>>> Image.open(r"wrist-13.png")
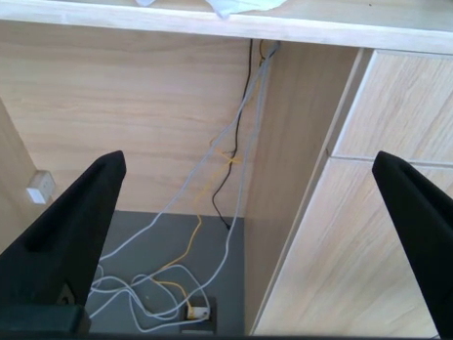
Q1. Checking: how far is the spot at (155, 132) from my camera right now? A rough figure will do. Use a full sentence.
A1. The camera sees the spot at (155, 132) at a depth of 95 cm.

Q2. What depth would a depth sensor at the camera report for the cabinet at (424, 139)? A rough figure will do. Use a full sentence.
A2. The depth of the cabinet at (424, 139) is 36 cm.

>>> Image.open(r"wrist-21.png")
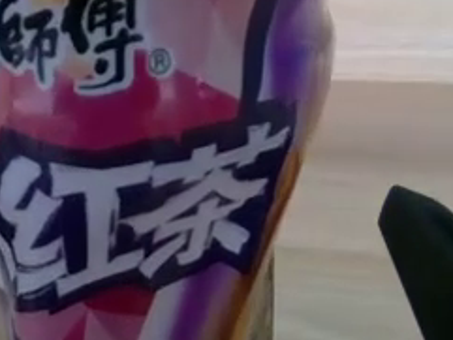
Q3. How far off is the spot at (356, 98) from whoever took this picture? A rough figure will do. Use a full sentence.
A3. The spot at (356, 98) lies at roughly 40 cm from the camera.

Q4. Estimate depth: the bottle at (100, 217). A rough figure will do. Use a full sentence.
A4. The photo places the bottle at (100, 217) at a depth of 6 cm.

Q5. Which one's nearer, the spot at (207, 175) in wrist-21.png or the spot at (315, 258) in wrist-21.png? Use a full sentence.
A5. Checking the spot at (207, 175) in wrist-21.png against the spot at (315, 258) in wrist-21.png, the one with less depth is the spot at (207, 175) in wrist-21.png.

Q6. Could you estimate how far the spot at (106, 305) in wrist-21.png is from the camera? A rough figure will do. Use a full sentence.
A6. Looking through the camera, the spot at (106, 305) in wrist-21.png is about 7 cm away.

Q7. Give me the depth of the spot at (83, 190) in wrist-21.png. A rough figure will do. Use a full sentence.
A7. From where the picture was taken, the spot at (83, 190) in wrist-21.png is about 6 cm away.

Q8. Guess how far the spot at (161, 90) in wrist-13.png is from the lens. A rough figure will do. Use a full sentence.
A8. Seen from the camera, the spot at (161, 90) in wrist-13.png lies at a depth of 85 cm.

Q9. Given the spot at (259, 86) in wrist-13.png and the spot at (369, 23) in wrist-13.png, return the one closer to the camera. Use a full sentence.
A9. Checking the spot at (259, 86) in wrist-13.png against the spot at (369, 23) in wrist-13.png, the one with less depth is the spot at (369, 23) in wrist-13.png.

